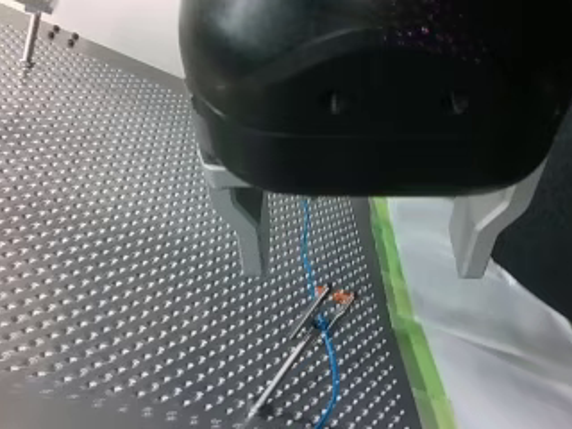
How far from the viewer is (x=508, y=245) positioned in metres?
1.024

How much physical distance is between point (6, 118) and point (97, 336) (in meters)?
0.330

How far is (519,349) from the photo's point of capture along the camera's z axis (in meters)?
0.801

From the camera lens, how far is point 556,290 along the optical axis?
3.161 feet

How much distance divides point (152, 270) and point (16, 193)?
16.0 cm

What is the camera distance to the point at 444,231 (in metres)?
0.995

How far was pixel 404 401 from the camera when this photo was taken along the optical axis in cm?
60.0

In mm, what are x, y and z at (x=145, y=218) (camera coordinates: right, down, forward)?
(-164, 6, 650)

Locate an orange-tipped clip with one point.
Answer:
[333,295]

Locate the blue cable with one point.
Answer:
(306, 247)

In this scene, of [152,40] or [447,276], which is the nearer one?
[447,276]

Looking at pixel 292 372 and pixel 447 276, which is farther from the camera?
pixel 447 276

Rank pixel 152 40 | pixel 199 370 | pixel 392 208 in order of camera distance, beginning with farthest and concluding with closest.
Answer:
pixel 152 40 > pixel 392 208 > pixel 199 370

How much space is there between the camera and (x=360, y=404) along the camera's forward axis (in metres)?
0.568

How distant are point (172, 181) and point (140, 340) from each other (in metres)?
0.271

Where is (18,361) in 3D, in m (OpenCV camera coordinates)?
(-0.213, 0.118, 0.449)

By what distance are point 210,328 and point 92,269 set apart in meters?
0.131

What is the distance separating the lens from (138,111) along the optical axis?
0.830m

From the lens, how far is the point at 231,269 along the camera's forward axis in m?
0.646
